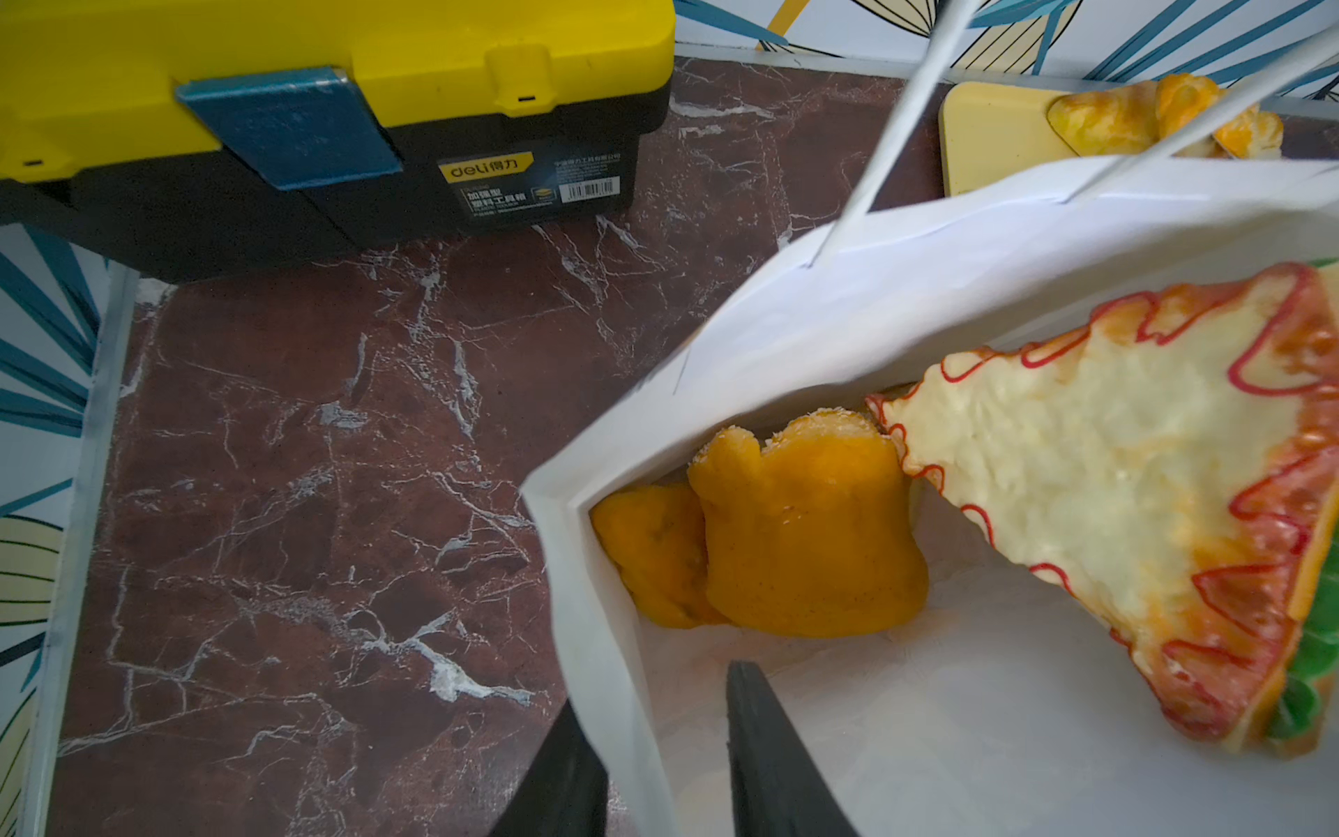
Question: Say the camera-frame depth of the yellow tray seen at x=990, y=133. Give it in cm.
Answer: Approx. 41 centimeters.

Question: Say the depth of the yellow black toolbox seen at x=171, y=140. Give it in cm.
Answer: Approx. 20 centimeters.

